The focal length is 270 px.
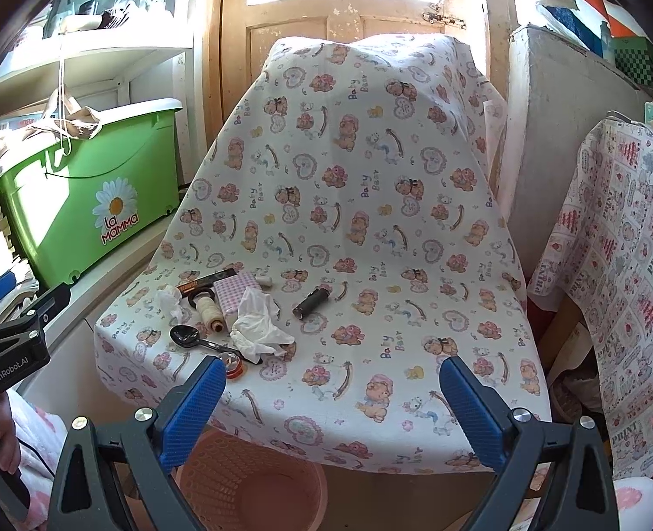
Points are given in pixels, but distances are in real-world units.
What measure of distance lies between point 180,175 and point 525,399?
30.63 inches

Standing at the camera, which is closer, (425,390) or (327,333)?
(425,390)

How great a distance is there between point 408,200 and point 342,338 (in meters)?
0.199

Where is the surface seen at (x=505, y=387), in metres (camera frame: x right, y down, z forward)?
(0.172, 0.115, 0.194)

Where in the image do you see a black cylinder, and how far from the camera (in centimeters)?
[312,301], 30.0 centimeters

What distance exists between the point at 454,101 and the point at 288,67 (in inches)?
9.28

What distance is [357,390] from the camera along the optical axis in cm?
21.0

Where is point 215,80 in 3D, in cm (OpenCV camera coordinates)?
(-32.1, -53.8, 58.1)

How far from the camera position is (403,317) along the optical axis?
11.33 inches

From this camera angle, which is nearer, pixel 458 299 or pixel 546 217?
pixel 458 299

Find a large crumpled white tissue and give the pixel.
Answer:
[257, 324]

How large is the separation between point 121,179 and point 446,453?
62.4 centimetres

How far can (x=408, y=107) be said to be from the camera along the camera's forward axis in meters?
0.269

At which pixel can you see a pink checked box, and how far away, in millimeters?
(234,291), 288 millimeters

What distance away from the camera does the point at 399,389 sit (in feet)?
0.687

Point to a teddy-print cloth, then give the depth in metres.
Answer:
[368,233], 0.365 metres

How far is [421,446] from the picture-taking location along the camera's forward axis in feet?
0.529

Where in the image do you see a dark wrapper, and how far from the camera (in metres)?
(205, 283), 0.343 metres

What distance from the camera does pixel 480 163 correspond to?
40.3 centimetres

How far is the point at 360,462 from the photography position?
0.585ft

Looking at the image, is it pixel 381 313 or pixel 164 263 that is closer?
pixel 381 313

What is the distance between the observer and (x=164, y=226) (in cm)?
49.9

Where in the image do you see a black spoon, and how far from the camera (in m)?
[191, 338], 0.251 m
